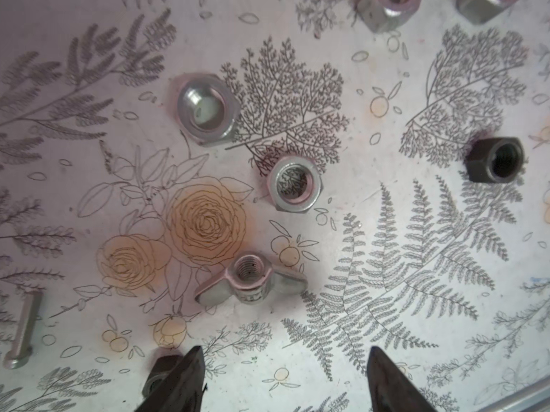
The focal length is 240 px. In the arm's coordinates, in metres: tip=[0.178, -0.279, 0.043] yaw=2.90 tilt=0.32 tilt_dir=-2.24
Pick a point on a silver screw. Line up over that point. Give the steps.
Silver screw: pixel (23, 330)
Going straight down, the gripper lands at: (280, 308)
Gap right in the image ≈ -0.122 m
Gap up in the image ≈ 0.000 m
Image right, in the arm's axes = (cos(yaw), sin(yaw)) = (cos(2.90), sin(2.90)) = (-0.971, 0.239)
Image up, in the arm's axes = (-sin(yaw), cos(yaw)) = (-0.239, -0.971)
Move = gap right · image right + gap up · image up = -0.122 · (-0.971, 0.239) + 0.000 · (-0.239, -0.971) = (0.118, -0.029) m
New position = tip + move = (0.178, -0.279) + (0.118, -0.029) = (0.296, -0.308) m
Length of the move = √(0.118² + (-0.029)²) = 0.122 m
Lined up to begin with (within 0.02 m)? 0.122 ≥ 0.02, so no
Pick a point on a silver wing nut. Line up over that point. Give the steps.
Silver wing nut: pixel (248, 279)
Going straight down, the gripper lands at: (280, 308)
Gap right in the image ≈ -0.016 m
Gap up in the image ≈ 0.021 m
Image right, in the arm's axes = (cos(yaw), sin(yaw)) = (cos(2.90), sin(2.90)) = (-0.971, 0.239)
Image up, in the arm's axes = (-sin(yaw), cos(yaw)) = (-0.239, -0.971)
Move = gap right · image right + gap up · image up = -0.016 · (-0.971, 0.239) + 0.021 · (-0.239, -0.971) = (0.011, -0.024) m
New position = tip + move = (0.178, -0.279) + (0.011, -0.024) = (0.189, -0.303) m
Length of the move = √(0.011² + (-0.024)²) = 0.026 m
Lined up to begin with (within 0.02 m)? 0.026 ≥ 0.02, so no
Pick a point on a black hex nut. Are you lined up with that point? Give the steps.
Black hex nut: pixel (496, 157)
Going straight down, the gripper lands at: (280, 308)
Gap right in the image ≈ 0.107 m
Gap up in the image ≈ 0.074 m
Image right, in the arm's axes = (cos(yaw), sin(yaw)) = (cos(2.90), sin(2.90)) = (-0.971, 0.239)
Image up, in the arm's axes = (-sin(yaw), cos(yaw)) = (-0.239, -0.971)
Move = gap right · image right + gap up · image up = 0.107 · (-0.971, 0.239) + 0.074 · (-0.239, -0.971) = (-0.122, -0.046) m
New position = tip + move = (0.178, -0.279) + (-0.122, -0.046) = (0.056, -0.325) m
Length of the move = √((-0.122)² + (-0.046)²) = 0.130 m
Lined up (within 0.02 m)? 0.130 ≥ 0.02, so no
